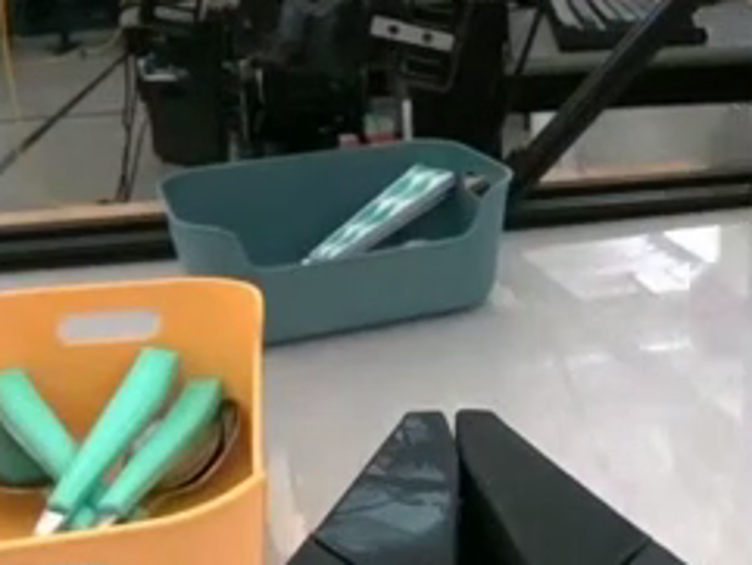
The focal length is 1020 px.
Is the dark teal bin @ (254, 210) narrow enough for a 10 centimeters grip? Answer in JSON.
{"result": false}
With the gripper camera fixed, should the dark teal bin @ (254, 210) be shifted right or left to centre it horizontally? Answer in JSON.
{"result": "right"}
